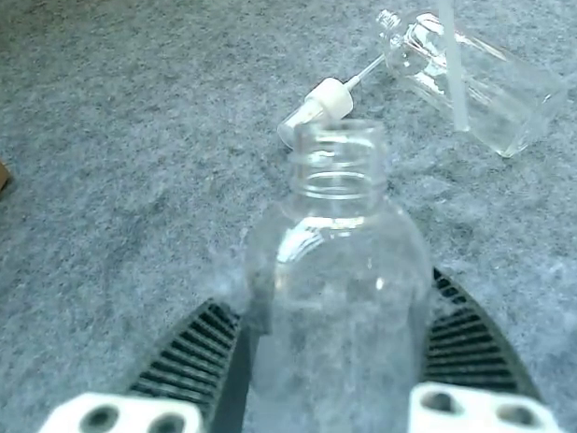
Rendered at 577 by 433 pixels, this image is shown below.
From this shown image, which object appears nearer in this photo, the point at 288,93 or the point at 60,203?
the point at 60,203

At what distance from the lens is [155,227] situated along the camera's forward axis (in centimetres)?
21.4

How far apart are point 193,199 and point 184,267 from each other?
3.9 centimetres

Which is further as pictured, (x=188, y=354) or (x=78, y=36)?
(x=78, y=36)

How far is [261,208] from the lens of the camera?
8.49 inches

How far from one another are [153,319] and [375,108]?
16.6 centimetres

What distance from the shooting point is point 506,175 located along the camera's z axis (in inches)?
8.53

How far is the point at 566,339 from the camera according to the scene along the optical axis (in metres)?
0.171

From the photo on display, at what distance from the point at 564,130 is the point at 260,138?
167mm

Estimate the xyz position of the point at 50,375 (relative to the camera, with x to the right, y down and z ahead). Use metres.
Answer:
(-0.100, 0.067, 0.178)

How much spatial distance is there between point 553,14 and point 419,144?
0.500 feet

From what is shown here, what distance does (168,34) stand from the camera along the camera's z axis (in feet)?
0.980

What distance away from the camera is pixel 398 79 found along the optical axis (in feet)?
0.850

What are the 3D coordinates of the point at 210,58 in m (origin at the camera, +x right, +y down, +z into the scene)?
(-0.052, -0.105, 0.282)

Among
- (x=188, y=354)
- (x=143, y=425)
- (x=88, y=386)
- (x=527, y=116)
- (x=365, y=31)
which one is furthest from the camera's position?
(x=365, y=31)

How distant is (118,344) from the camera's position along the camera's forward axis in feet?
0.602

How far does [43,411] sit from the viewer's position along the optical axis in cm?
17.0
